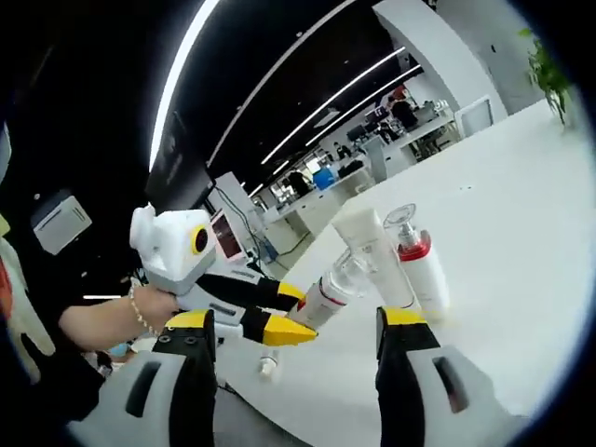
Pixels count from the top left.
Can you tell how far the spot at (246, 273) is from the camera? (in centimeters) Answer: It's about 21.2 centimeters away.
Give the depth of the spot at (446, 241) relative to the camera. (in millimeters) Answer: It's roughly 310 millimeters from the lens.
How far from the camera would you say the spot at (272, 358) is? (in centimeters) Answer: It's 32.7 centimeters away.
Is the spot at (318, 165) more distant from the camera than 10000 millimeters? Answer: No
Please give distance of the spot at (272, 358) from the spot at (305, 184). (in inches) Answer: ~190.0 inches
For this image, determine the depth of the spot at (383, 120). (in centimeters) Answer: The spot at (383, 120) sits about 426.7 centimeters away.
